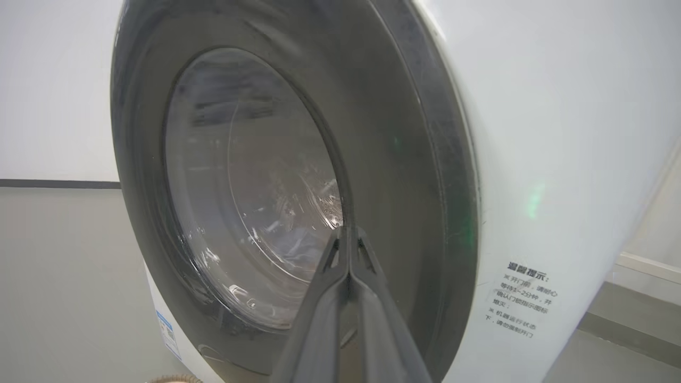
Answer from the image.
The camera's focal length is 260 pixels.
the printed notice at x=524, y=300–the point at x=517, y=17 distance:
0.142 metres.
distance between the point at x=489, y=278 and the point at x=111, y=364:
0.761 metres.
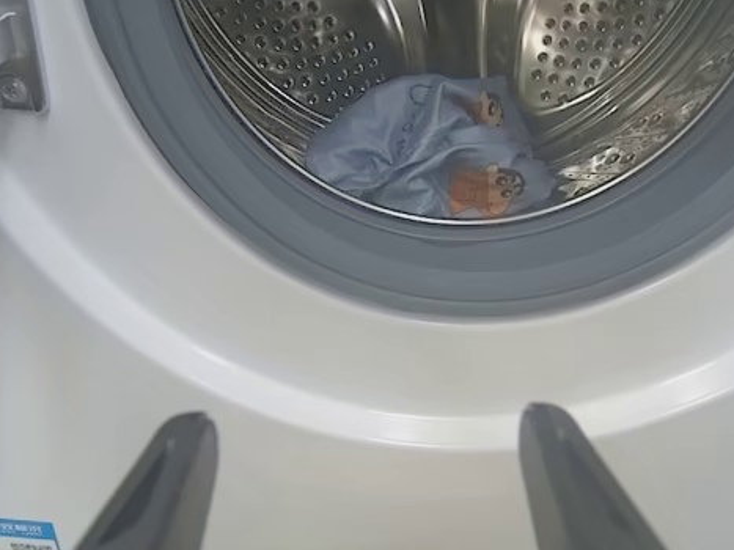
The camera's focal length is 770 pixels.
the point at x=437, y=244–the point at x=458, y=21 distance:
0.319 metres.
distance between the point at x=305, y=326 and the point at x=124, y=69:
0.150 metres.
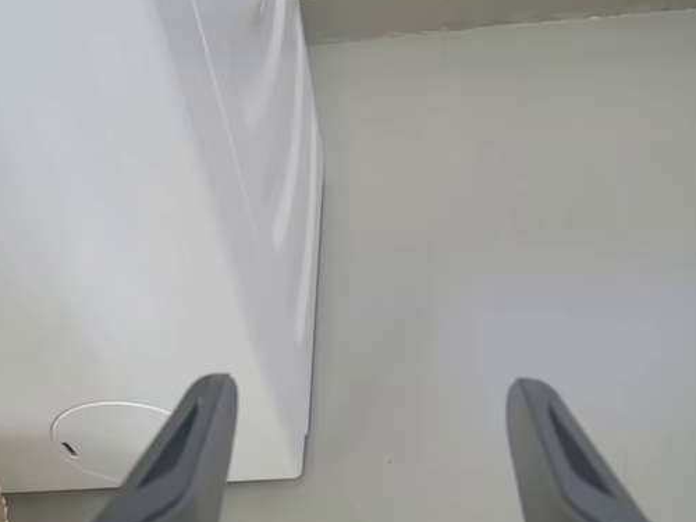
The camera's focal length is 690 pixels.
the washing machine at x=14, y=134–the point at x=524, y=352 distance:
0.424 metres.
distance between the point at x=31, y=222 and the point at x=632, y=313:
0.483 metres.
